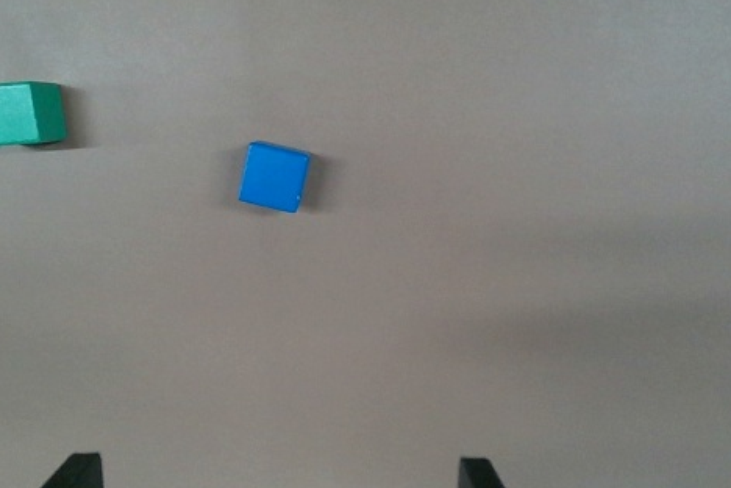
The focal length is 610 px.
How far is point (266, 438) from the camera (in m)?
0.608
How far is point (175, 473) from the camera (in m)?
0.622
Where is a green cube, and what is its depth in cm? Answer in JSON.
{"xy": [19, 113], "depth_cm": 49.8}
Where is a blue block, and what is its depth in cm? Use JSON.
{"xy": [277, 171], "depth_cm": 49.7}
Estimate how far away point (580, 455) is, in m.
0.596
